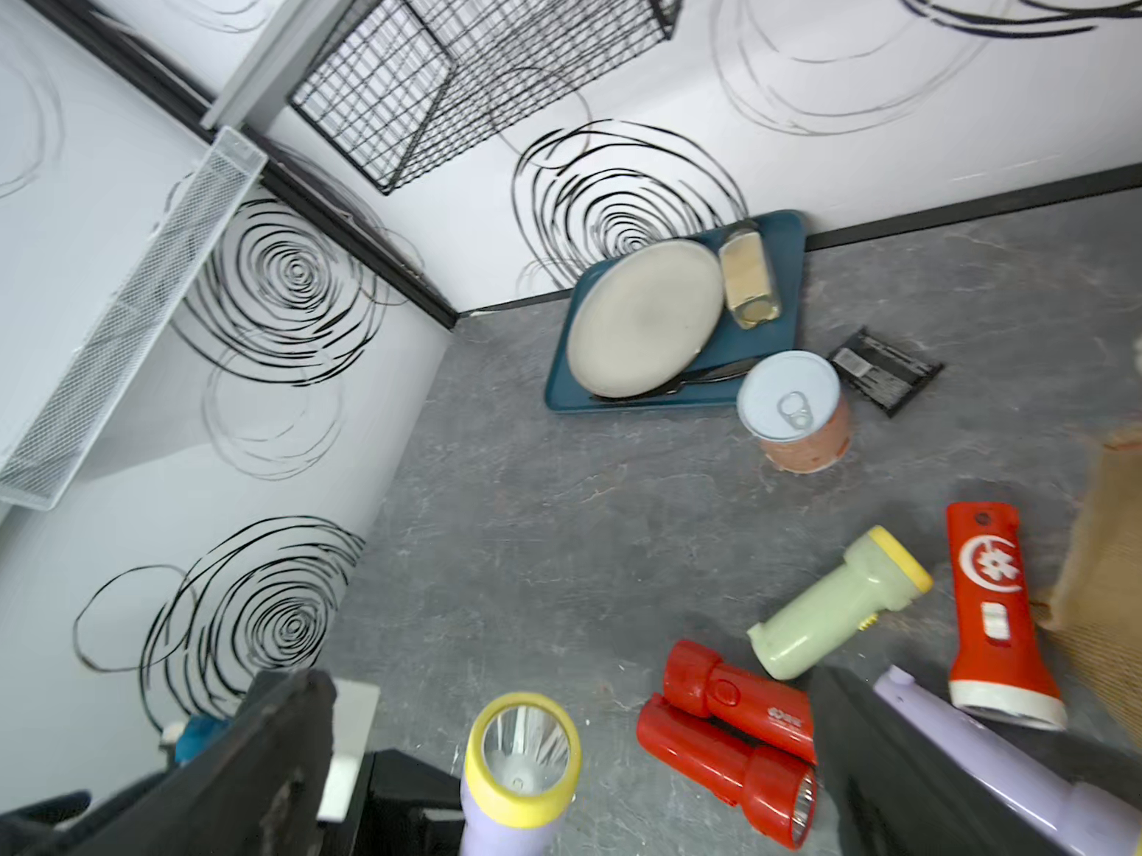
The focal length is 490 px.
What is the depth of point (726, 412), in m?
0.486
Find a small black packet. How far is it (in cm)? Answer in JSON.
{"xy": [876, 366], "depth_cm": 40.6}
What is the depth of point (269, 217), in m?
0.732
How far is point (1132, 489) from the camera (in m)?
0.139
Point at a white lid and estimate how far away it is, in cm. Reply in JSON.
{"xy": [787, 400], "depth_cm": 38.8}
